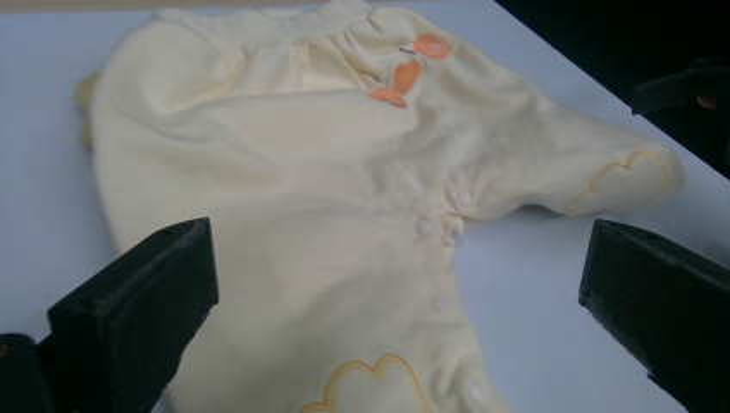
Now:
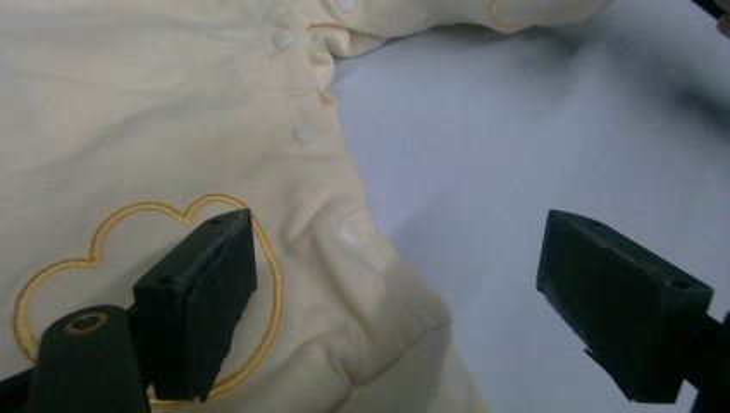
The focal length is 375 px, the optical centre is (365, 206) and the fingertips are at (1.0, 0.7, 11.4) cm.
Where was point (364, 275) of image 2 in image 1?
out of view
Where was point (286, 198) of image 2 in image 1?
[432, 358]
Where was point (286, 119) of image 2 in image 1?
[427, 292]
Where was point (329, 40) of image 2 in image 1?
[454, 228]
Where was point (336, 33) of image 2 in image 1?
[456, 220]
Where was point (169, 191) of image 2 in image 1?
[363, 352]
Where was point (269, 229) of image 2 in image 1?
[423, 383]
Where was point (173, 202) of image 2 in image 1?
[365, 360]
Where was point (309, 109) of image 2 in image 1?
[441, 284]
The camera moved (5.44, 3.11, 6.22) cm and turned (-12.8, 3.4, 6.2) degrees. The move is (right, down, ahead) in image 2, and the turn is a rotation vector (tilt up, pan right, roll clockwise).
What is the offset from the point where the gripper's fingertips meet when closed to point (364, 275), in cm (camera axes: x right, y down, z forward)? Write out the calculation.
Match in image 1: out of view, so can't triangulate
Depth ≈ 10.6 cm
Right of the camera = (x - centre x) · depth / focal length = (364 - 365) · 10.6 / 375 = 0.0 cm
Down from the camera = (y - centre y) · depth / focal length = (275 - 206) · 10.6 / 375 = 2.0 cm
Offset = (right, down, depth) - fingertips = (0.0, 2.0, 10.6) - (1.0, 0.7, 11.4) = (-1.0, 1.3, -0.8) cm
Between the fingers? yes
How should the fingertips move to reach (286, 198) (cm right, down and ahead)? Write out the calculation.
Match in image 1: (432, 358)
Lens distortion: small
Corrected for the turn = (432, 358) rotated by (12.8, -3.4, -6.2) degrees = (416, 260)
Disparity in x = 416 - 286 = 130 px
Pixels from centre = 416 - 365 = 51 px
Depth = (focal length · move right - pixels from centre · move ahead) / disparity = (375 · 5.44 - 51 · 6.22) / 130 = (2040 - 317.22) / 130 = 1722.78 / 130 = 13.3 cm
Right of the camera = (x - centre x) · depth / focal length = (286 - 365) · 13.3 / 375 = -2.8 cm
Down from the camera = (y - centre y) · depth / focal length = (198 - 206) · 13.3 / 375 = -0.3 cm
Offset = (right, down, depth) - fingertips = (-2.8, -0.3, 13.3) - (1.0, 0.7, 11.4) = (-3.8, -1.0, 1.9) cm
Between the fingers? no
